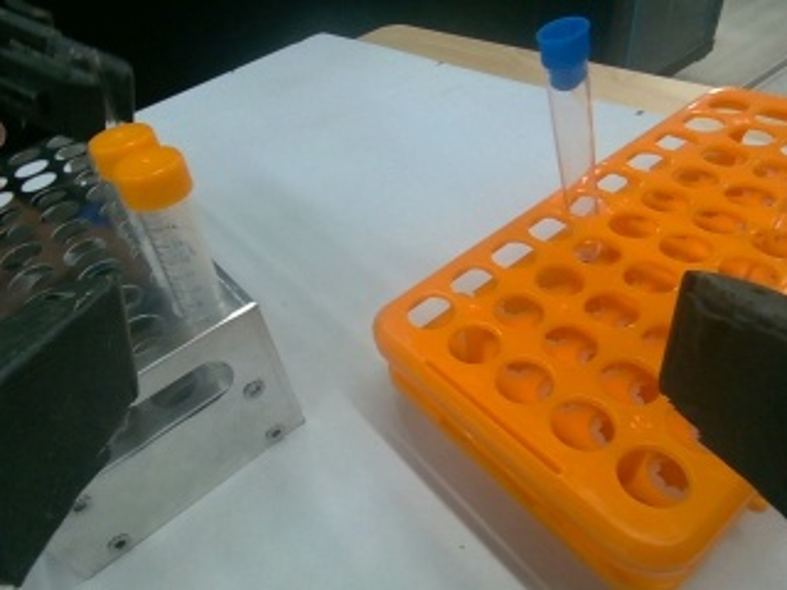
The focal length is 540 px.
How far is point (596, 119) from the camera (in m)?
0.38
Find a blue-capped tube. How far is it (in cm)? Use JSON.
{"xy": [564, 35], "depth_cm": 17.5}
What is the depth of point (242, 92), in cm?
53.4
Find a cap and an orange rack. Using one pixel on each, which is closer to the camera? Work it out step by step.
Cap: at (151, 178), depth ≈ 15.1 cm
Orange rack: at (522, 338), depth ≈ 18.5 cm
Depths: 15.1 < 18.5
Closer to the camera: cap
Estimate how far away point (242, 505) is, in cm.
21.1
